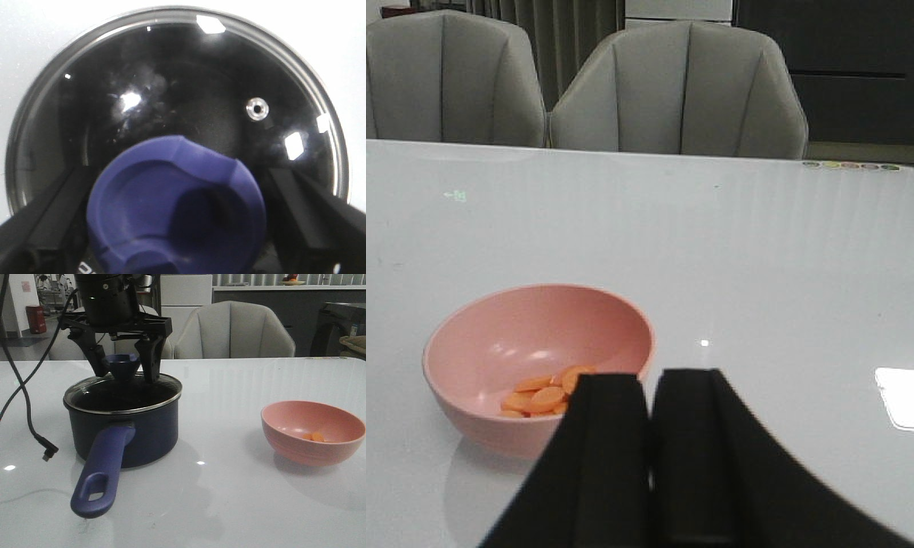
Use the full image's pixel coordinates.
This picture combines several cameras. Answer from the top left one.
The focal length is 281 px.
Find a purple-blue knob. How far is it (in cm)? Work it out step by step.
Position in the image: (177, 205)
Opposite edges: (88, 204), (264, 204)
Size in the image = 264 - 88 = 176 px
Real size ≈ 5.3 cm
Depth = focal length * real size / size in the image = 281 * 5.3 / 176 = 8.5 cm
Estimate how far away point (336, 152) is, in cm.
15.6
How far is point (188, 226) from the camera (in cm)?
8.7
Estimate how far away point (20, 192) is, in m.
0.135
